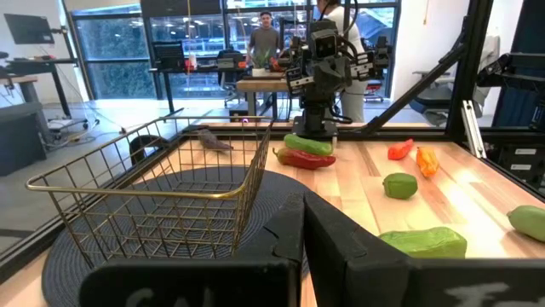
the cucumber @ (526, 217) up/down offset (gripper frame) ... 13.8 cm down
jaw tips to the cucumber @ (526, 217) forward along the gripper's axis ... 20.9 cm
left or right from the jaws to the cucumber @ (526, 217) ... right
